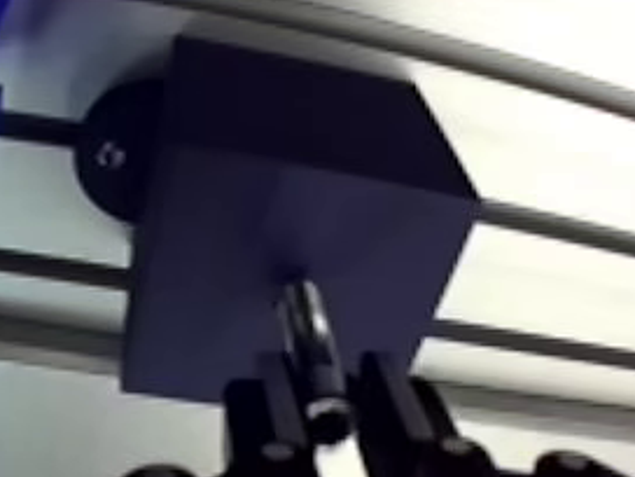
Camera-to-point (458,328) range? Approx. 331mm.
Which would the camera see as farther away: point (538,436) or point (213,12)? Point (538,436).
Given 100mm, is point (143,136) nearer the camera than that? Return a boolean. False
